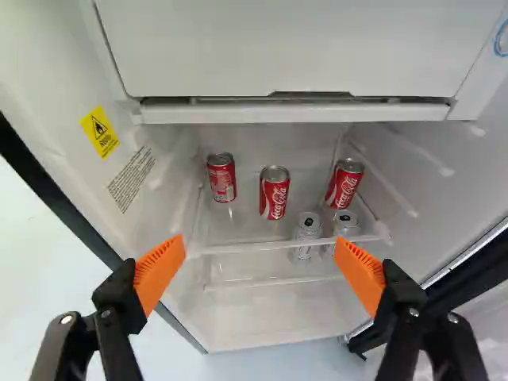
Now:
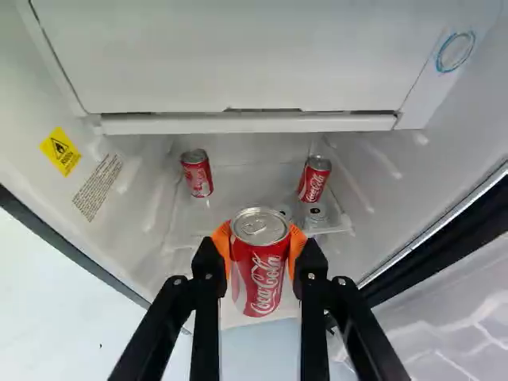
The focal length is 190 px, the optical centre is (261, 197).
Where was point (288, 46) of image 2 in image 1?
[345, 20]
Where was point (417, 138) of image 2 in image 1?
[470, 130]
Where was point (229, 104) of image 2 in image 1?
[276, 88]
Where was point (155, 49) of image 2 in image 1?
[207, 24]
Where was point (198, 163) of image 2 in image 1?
[224, 166]
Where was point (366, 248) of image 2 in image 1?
[408, 257]
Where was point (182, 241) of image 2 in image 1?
[204, 248]
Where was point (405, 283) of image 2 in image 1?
[459, 297]
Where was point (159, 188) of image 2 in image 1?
[186, 190]
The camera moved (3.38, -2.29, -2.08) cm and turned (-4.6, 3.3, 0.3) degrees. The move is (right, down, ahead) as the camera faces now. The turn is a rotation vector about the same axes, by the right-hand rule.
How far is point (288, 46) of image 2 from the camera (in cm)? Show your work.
Match in image 1: (345, 20)
Lens distortion: small
Corrected for the turn = (345, 20) rotated by (4.6, -3.3, -0.3) degrees = (338, -6)
Disparity in y = -6 − 46 = -52 px
Pixels from centre = -6 − 197 = -203 px
Depth = (focal length × move down − pixels from centre × move ahead) ÷ disparity = (190 × (-2.29) − (-203) × (-2.08)) ÷ (-52) = (-435.1 − 422.24) ÷ (-52) = -857.34 ÷ (-52) = 16.5 cm
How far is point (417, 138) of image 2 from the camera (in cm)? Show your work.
Match in image 1: (470, 130)
Lens distortion: too large to triangulate
Depth ≈ 25.8 cm
